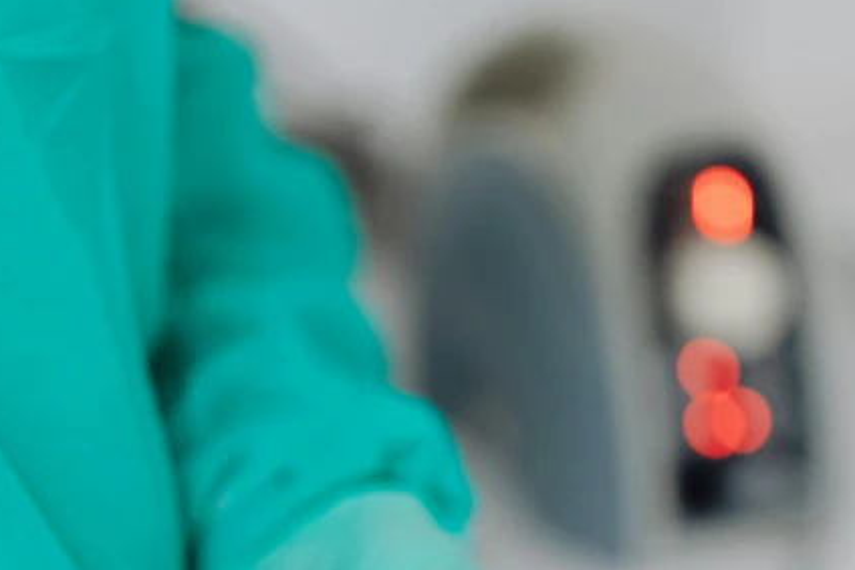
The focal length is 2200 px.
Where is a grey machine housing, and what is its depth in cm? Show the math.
Pixel: (599, 280)
Edges: (547, 27), (644, 542)
Apparent size = sqrt((644 - 547)^2 + (542 - 27)^2) = 524 px
True size: about 23.0 cm
Depth = focal length * true size / apparent size = 2200 * 23.0 / 524 = 96.6 cm
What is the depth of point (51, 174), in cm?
57.2
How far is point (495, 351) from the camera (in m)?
1.040
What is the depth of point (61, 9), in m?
0.565
